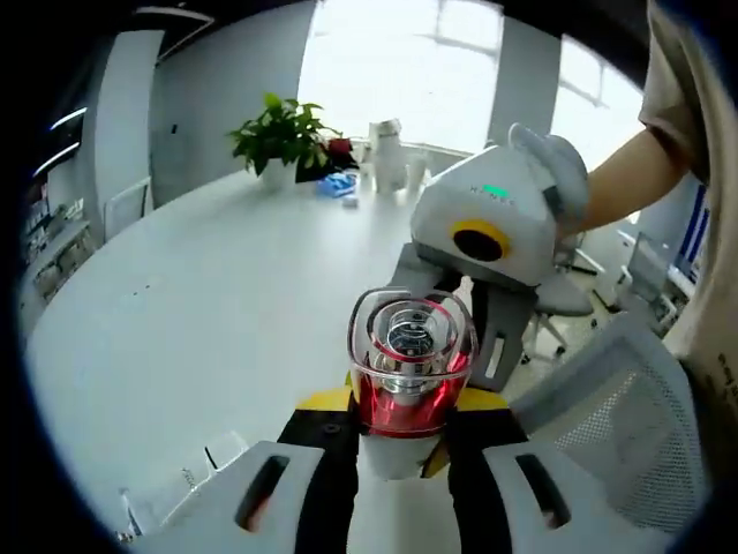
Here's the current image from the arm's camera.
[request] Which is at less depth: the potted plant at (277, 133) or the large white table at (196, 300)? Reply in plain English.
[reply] The large white table is closer to the camera.
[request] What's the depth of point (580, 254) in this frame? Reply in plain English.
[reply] That's 48.4 inches.
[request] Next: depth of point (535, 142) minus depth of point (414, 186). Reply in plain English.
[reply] That's about -32.3 inches.
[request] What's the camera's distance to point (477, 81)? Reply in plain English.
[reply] 58.7 inches, roughly.
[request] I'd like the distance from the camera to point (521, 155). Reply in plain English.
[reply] About 3.6 inches.
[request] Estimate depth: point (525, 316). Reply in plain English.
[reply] Estimated at 5.0 inches.
